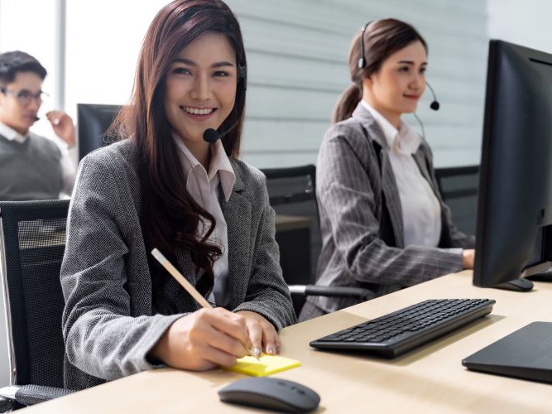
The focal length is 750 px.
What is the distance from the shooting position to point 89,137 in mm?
2159

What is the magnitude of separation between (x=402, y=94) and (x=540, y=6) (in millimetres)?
2897

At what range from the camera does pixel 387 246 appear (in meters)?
2.12

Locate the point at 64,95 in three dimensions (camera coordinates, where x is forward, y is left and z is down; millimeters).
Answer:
(3786, 1068, -563)

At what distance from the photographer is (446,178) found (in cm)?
310

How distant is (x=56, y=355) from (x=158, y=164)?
386 mm

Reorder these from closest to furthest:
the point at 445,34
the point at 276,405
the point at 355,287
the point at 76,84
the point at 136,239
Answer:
the point at 276,405 → the point at 136,239 → the point at 355,287 → the point at 76,84 → the point at 445,34

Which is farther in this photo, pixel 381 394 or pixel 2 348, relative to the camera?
pixel 2 348

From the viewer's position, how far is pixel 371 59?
243 centimetres

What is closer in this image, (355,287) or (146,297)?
(146,297)

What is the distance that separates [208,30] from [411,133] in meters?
1.15

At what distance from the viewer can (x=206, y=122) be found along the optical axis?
144cm

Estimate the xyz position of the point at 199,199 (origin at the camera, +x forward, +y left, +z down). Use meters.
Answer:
(1.44, 0.15, -0.01)

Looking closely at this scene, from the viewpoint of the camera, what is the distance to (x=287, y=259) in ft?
7.42

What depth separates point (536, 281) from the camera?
5.81 feet

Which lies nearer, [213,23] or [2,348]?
[213,23]

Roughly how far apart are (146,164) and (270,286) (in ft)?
1.11

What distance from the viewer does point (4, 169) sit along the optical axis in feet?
11.5

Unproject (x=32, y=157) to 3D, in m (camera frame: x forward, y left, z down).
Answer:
(3.63, 1.18, -0.24)

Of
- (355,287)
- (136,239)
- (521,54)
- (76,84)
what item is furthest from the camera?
(76,84)

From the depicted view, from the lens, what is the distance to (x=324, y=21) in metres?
3.76

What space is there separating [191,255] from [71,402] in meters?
0.48

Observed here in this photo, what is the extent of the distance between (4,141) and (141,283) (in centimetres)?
250
